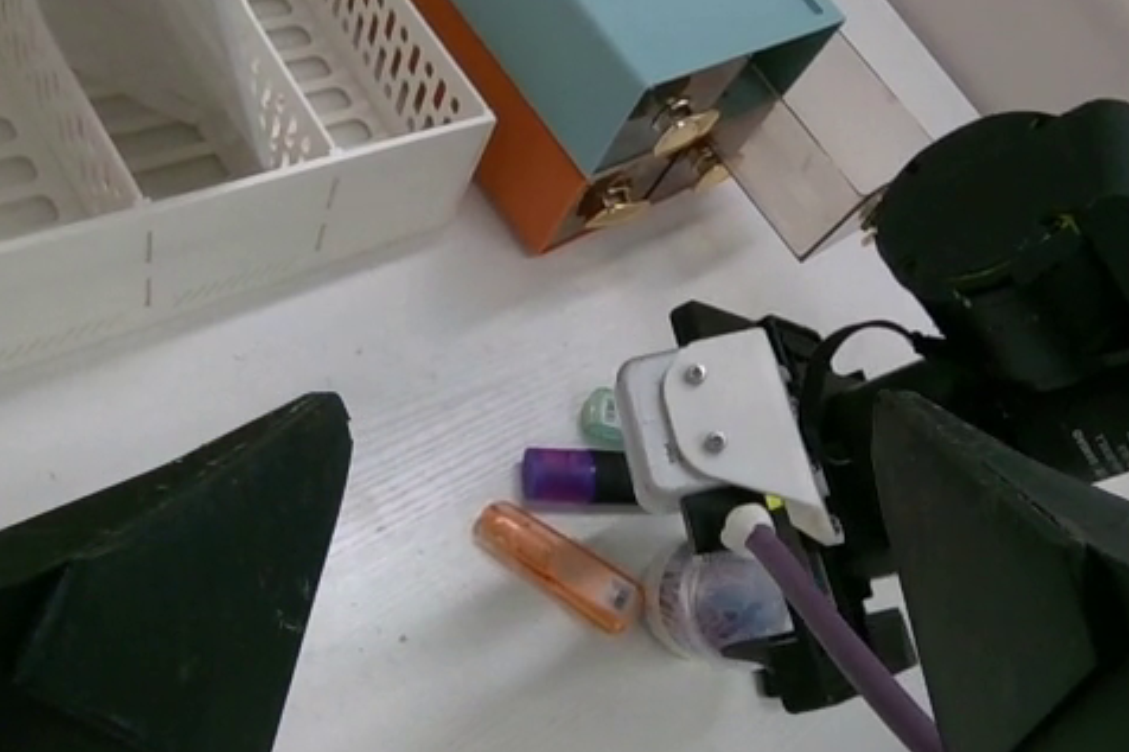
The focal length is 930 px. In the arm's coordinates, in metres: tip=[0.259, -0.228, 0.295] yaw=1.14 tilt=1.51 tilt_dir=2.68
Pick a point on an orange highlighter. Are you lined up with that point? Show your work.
Orange highlighter: at (530, 546)
Where the gripper would land if it went straight down: (330, 733)
Gap right in the image ~ 0.073 m
Gap up in the image ~ 0.082 m
Image right, in the arm's axes = (cos(yaw), sin(yaw)) = (cos(1.14), sin(1.14)) = (0.418, 0.909)
Image up, in the arm's axes = (-sin(yaw), cos(yaw)) = (-0.909, 0.418)
Move = gap right * image right + gap up * image up = 0.073 * (0.418, 0.909) + 0.082 * (-0.909, 0.418) = (-0.044, 0.101) m
Goal = tip + move = (0.259, -0.228) + (-0.044, 0.101) = (0.215, -0.127) m
Length of the move = sqrt((-0.044)**2 + 0.101**2) = 0.110 m
Lined up (within 0.02 m)? 0.110 >= 0.02, so no
